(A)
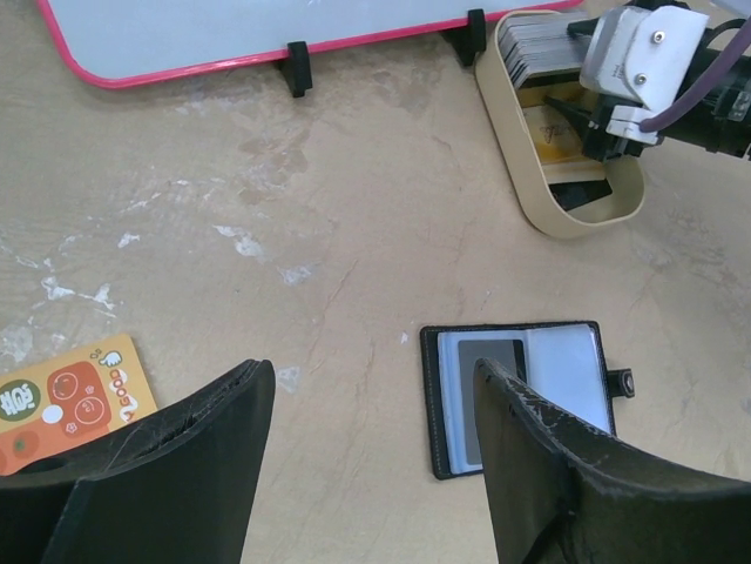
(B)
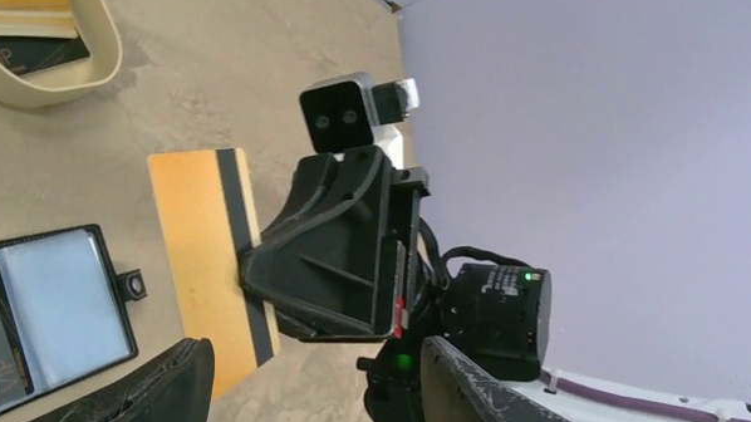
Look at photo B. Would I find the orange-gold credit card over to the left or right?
Left
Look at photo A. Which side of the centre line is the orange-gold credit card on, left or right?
Left
